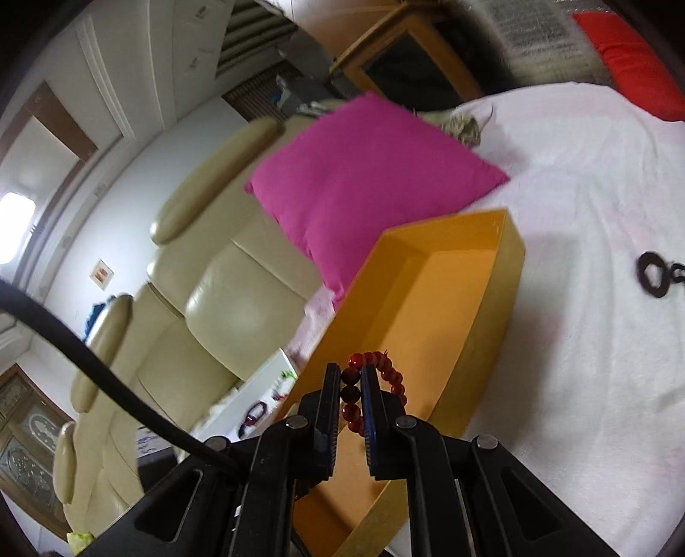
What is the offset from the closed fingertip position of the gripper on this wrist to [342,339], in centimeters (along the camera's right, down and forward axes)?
(-0.7, 1.2, 21.0)

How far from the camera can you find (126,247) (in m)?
2.74

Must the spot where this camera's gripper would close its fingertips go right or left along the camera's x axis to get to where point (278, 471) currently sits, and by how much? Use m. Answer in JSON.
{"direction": "left", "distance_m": 0.019}

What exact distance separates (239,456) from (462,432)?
180 millimetres

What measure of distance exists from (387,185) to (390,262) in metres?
0.12

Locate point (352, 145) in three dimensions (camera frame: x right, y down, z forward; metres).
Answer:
(0.010, -0.268, 0.396)

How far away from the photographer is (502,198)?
13.06 inches

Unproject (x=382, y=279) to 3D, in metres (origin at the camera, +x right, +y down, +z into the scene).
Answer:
(0.049, -0.032, 0.367)

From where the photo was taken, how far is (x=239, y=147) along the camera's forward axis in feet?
1.95

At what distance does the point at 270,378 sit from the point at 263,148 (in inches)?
24.71

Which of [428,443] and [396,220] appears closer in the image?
[428,443]

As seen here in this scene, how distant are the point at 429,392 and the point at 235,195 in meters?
0.65

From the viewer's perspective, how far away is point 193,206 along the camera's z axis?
0.57 metres

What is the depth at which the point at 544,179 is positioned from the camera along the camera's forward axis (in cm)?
28.7

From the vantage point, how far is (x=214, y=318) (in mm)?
524

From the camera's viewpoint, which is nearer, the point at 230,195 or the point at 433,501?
the point at 433,501

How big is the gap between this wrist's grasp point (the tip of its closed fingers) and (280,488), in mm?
81

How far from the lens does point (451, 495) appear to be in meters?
0.05

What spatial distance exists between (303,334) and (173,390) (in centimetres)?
44.4

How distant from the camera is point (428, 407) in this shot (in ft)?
0.73

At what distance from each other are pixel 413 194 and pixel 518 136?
28.1 cm

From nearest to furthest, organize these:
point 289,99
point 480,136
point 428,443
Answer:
1. point 428,443
2. point 480,136
3. point 289,99

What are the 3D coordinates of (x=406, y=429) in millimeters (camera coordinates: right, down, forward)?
(19, 41, 75)

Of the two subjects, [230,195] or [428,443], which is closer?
[428,443]

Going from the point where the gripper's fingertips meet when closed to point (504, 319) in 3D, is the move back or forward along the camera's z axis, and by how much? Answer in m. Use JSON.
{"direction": "forward", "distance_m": 0.074}

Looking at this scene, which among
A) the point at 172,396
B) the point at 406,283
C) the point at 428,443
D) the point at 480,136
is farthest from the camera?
the point at 172,396

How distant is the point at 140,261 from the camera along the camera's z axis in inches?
115.39
